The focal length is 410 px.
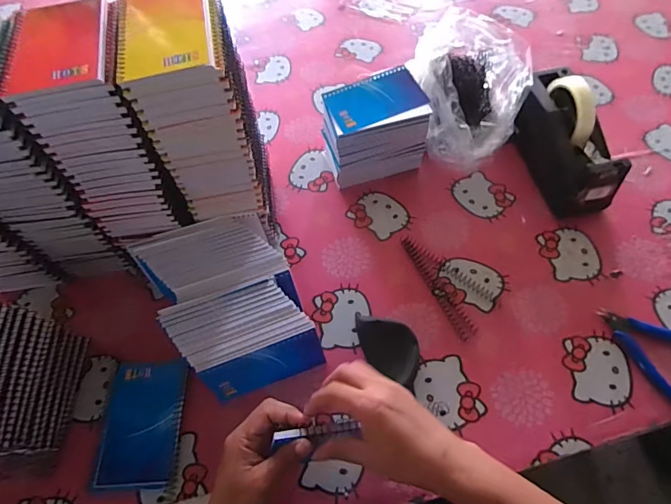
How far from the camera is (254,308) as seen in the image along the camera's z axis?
45.5cm

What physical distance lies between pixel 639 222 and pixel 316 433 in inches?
20.66

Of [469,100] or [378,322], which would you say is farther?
[469,100]

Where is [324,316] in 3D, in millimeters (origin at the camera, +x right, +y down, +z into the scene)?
(-14, 83, 526)

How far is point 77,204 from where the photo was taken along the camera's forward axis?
1.503ft

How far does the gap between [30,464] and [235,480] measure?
25.1 centimetres

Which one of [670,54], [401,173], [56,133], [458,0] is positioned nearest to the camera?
[56,133]

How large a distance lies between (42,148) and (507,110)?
21.94 inches

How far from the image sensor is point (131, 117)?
378 mm

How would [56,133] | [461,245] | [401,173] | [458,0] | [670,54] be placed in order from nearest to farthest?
[56,133] < [461,245] < [401,173] < [670,54] < [458,0]

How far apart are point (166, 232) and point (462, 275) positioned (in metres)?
0.385

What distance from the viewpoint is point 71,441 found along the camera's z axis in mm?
471

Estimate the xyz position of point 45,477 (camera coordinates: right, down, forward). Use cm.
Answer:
(-32.0, 24.9, 45.5)

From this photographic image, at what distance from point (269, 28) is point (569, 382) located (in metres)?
0.824

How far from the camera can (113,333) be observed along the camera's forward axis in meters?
0.535

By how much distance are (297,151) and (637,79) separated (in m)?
0.600

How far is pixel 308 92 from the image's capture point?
0.735 metres

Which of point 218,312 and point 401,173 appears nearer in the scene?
point 218,312

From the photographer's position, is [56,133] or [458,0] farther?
[458,0]

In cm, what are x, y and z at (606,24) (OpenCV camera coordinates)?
(52.1, -43.6, 76.7)

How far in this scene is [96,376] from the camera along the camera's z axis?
504 millimetres

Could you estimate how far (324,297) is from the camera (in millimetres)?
539

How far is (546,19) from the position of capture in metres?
0.792
